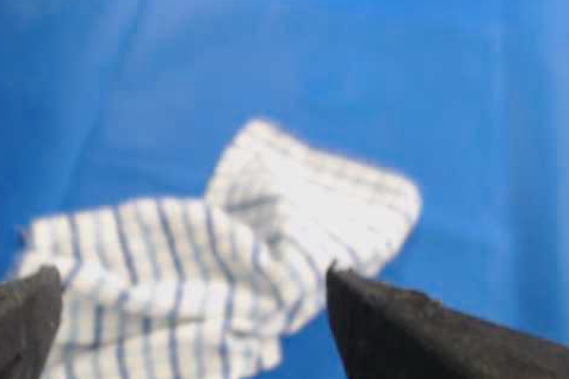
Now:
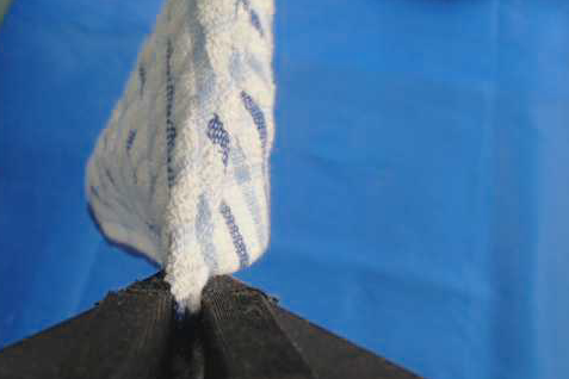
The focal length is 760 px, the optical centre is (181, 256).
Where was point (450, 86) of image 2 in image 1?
[457, 29]
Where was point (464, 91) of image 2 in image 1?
[473, 34]
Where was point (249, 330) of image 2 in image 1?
on the gripper
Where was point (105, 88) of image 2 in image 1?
[73, 34]
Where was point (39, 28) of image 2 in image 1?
out of view
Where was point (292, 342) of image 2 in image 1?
on the gripper
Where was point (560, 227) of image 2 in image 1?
out of view
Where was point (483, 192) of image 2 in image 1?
[499, 139]
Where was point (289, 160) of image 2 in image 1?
[279, 107]
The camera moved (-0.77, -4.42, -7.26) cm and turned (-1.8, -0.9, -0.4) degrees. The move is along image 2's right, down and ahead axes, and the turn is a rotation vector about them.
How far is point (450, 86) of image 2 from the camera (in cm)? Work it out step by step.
Same point in image 1: (457, 29)
Lens distortion: small
Corrected for the turn = (457, 29) rotated by (1.8, 0.9, 0.4) degrees = (475, 3)
Parallax in y = 3 - 86 = -83 px
Pixels from centre = 3 - 256 = -253 px
Depth = (focal length · move down - pixels from centre · move ahead) / parallax = (760 · (-4.42) - (-253) · (-7.26)) / (-83) = (-3359.2 - 1836.78) / (-83) = -5195.98 / (-83) = 62.6 cm
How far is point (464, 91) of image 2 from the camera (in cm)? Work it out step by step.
Same point in image 1: (473, 34)
Lens distortion: small
Corrected for the turn = (473, 34) rotated by (1.8, 0.9, 0.4) degrees = (491, 8)
Parallax in y = 8 - 91 = -83 px
Pixels from centre = 8 - 256 = -248 px
Depth = (focal length · move down - pixels from centre · move ahead) / parallax = (760 · (-4.42) - (-248) · (-7.26)) / (-83) = (-3359.2 - 1800.48) / (-83) = -5159.68 / (-83) = 62.2 cm
